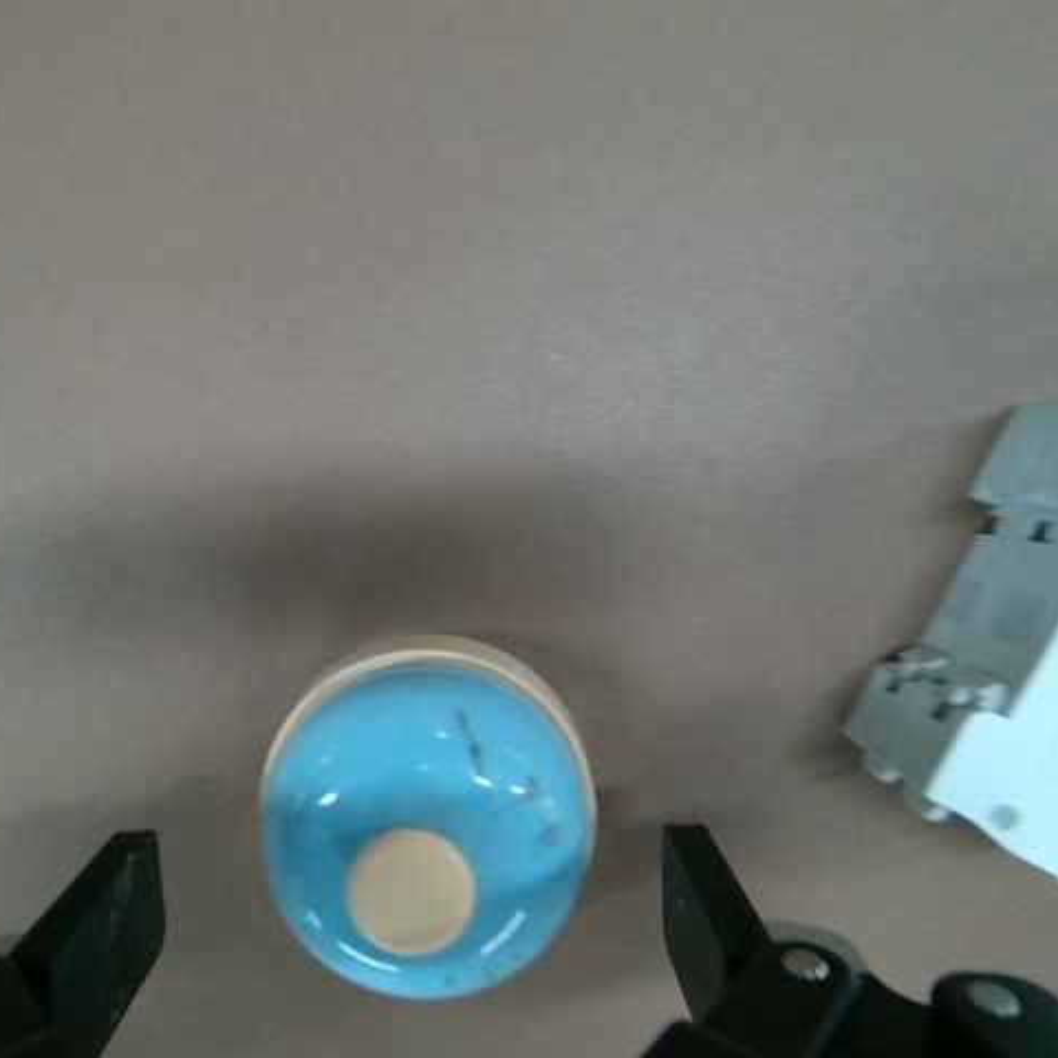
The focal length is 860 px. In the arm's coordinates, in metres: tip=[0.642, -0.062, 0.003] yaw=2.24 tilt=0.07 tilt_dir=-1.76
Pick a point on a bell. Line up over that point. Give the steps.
Bell: pixel (430, 818)
Where the gripper would land: (411, 842)
Gap right in the picture ≈ 0.006 m
Gap up in the picture ≈ 0.017 m
Picture right, in the arm's axes = (cos(yaw), sin(yaw)) = (cos(2.24), sin(2.24)) = (-0.620, 0.784)
Picture up, in the arm's axes = (-sin(yaw), cos(yaw)) = (-0.784, -0.620)
Move = gap right · picture right + gap up · picture up = 0.006 · (-0.620, 0.784) + 0.017 · (-0.784, -0.620) = (-0.017, -0.006) m
New position = tip + move = (0.642, -0.062) + (-0.017, -0.006) = (0.625, -0.068) m
Distance to move = √((-0.017)² + (-0.006)²) = 0.018 m
Lined up before the move (within 0.02 m)? 0.018 < 0.02, so yes
